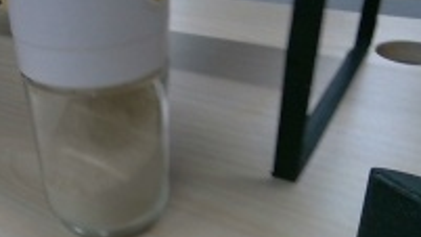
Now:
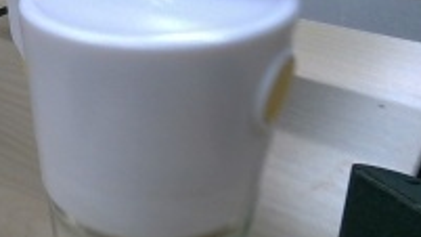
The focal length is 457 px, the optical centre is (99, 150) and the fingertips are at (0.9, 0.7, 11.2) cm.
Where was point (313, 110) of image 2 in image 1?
[247, 63]
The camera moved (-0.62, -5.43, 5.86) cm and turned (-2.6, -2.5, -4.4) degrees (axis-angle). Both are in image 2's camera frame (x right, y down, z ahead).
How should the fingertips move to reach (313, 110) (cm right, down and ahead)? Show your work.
Match in image 1: (247, 63)
Lens distortion: small
With the camera's turn undone = (247, 63) rotated by (2.6, 2.5, 4.4) degrees = (278, 53)
Shift in y = 53 - 110 = -57 px
Pixels from centre = 53 - 150 = -97 px
Depth = (focal length · move down - pixels from centre · move ahead) / shift = (457 · (-5.43) - (-97) · 5.86) / (-57) = (-2481.51 - (-568.42)) / (-57) = -1913.09 / (-57) = 33.6 cm
Right of the camera = (x - centre x) · depth / focal length = (313 - 99) · 33.6 / 457 = 15.7 cm
Down from the camera = (y - centre y) · depth / focal length = (110 - 150) · 33.6 / 457 = -2.9 cm
Offset = (right, down, depth) - fingertips = (15.7, -2.9, 33.6) - (0.9, 0.7, 11.2) = (14.8, -3.6, 22.4) cm
Between the fingers? no
